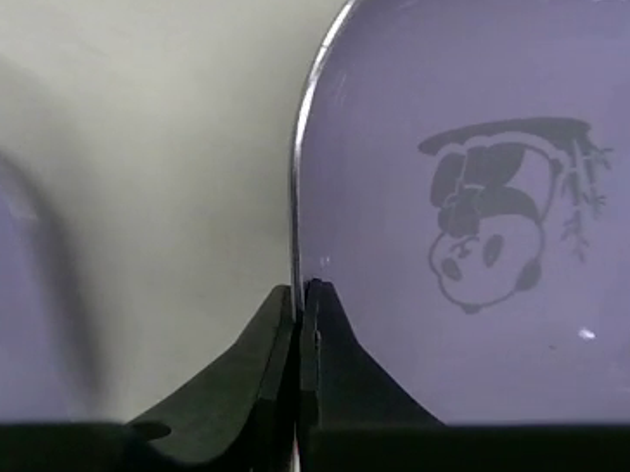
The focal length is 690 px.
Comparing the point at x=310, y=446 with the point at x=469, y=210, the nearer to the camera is the point at x=310, y=446.
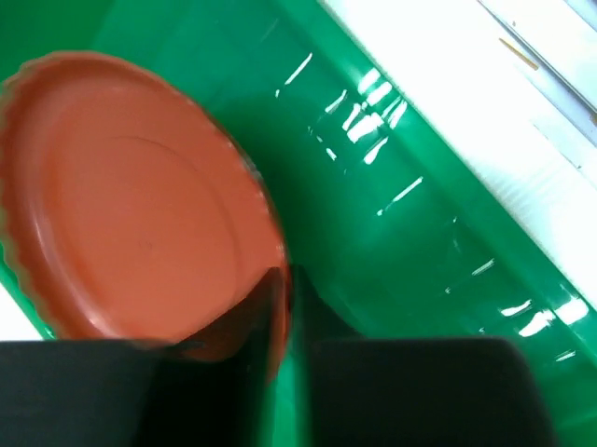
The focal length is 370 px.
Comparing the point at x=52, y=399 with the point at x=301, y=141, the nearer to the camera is the point at x=52, y=399.
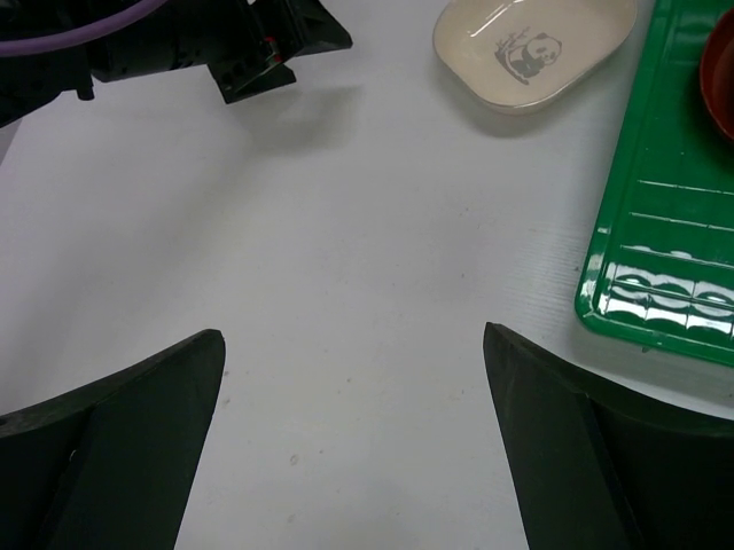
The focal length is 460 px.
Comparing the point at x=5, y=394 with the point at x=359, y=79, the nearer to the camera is the point at x=359, y=79.
